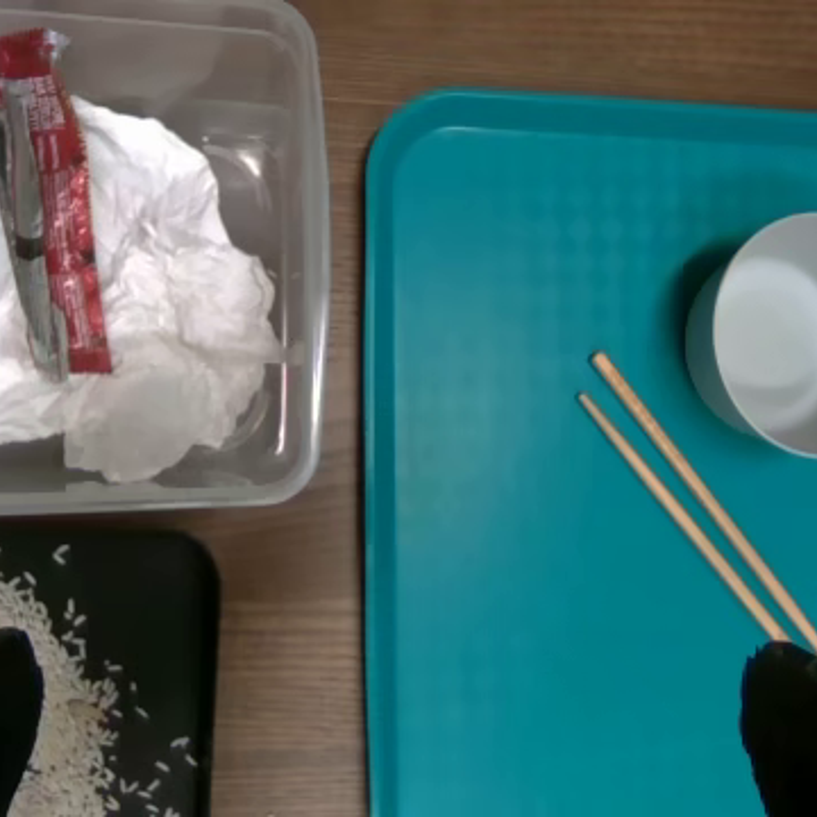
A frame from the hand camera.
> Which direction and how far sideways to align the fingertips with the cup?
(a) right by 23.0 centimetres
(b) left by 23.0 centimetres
(a)
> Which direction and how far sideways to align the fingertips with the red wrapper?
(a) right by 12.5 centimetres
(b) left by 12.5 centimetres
(b)
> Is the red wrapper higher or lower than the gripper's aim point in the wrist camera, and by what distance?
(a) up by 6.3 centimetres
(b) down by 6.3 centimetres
(a)
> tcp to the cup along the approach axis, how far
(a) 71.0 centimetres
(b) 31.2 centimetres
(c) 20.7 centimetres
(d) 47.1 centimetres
(b)
